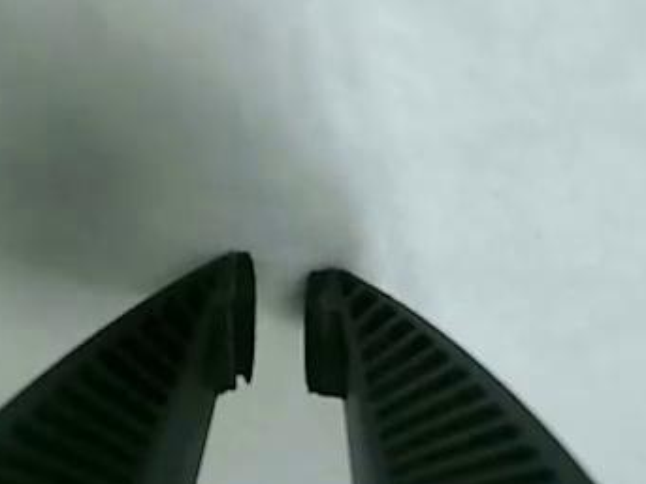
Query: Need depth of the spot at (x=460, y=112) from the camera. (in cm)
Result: 10.4 cm
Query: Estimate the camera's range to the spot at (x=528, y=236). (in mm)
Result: 114 mm
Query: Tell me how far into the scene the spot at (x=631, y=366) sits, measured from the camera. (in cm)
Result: 12.7 cm
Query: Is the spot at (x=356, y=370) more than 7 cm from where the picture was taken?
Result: Yes
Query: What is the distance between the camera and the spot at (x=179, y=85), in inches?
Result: 4.1 in
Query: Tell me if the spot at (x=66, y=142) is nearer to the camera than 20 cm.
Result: Yes
